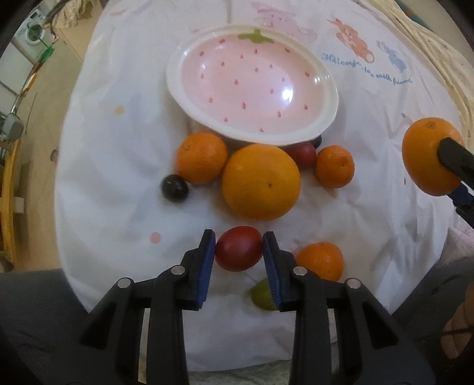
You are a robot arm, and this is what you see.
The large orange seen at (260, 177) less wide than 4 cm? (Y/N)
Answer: N
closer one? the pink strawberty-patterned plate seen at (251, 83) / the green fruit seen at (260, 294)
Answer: the green fruit
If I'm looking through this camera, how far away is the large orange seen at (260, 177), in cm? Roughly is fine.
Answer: 13 cm
